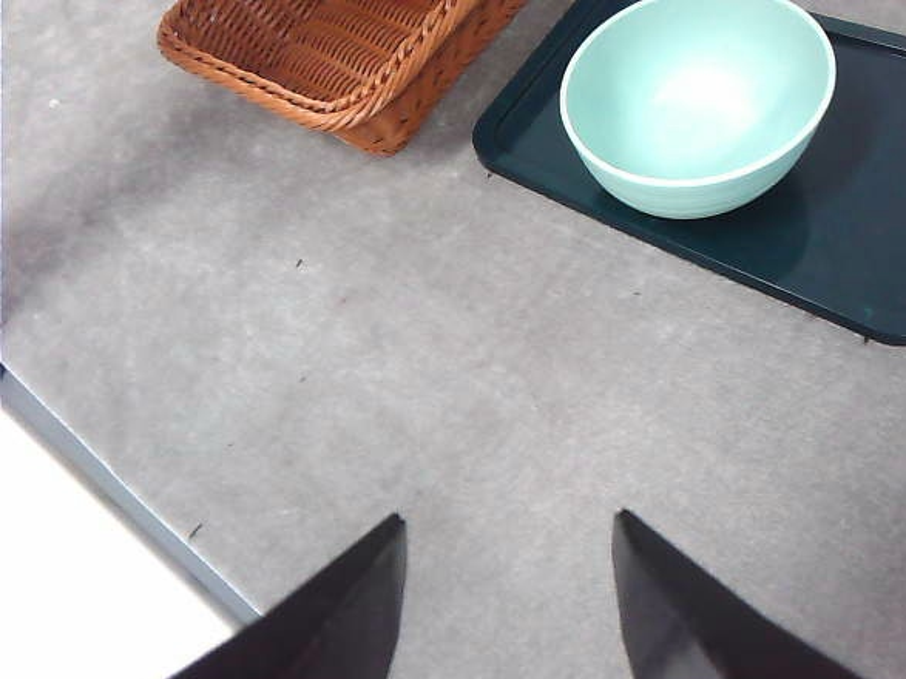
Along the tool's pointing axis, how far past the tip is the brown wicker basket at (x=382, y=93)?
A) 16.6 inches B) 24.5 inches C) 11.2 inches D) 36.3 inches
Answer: C)
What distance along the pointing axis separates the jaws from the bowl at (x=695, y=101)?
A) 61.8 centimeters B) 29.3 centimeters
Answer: B)
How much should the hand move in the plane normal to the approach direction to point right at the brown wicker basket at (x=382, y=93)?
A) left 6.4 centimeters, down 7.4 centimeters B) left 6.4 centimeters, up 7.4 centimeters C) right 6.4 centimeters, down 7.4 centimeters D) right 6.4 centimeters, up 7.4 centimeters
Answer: B)
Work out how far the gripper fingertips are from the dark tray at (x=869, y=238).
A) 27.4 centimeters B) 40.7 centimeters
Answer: A)
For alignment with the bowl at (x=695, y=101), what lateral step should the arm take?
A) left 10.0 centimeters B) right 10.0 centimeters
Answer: B)
